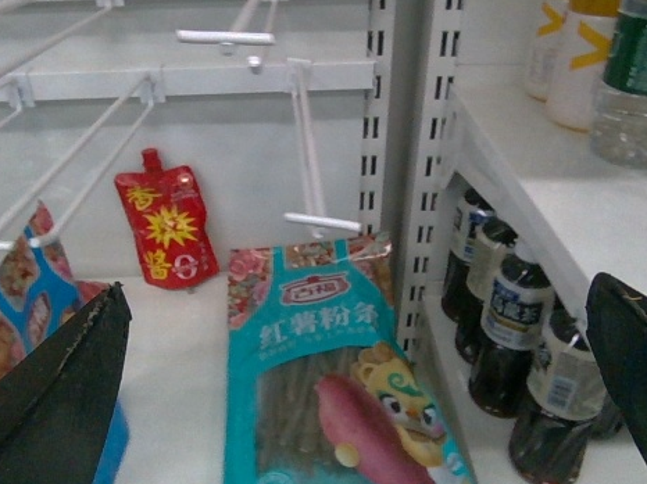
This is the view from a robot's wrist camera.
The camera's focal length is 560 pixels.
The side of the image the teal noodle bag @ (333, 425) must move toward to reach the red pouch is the left.
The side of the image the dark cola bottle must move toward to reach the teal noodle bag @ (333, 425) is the left.
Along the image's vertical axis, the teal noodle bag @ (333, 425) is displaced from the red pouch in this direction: down.
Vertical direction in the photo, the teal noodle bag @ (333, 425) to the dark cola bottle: up.
